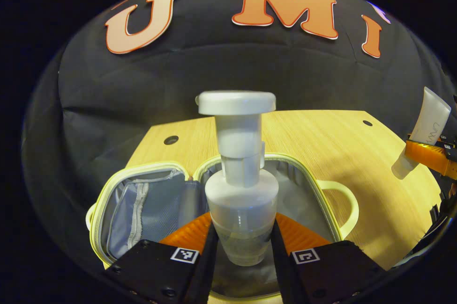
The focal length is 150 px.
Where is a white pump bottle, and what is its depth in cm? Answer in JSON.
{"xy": [242, 186], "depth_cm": 8.7}
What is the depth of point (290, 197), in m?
0.273
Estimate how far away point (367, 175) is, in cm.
32.9
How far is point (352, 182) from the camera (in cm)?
31.9
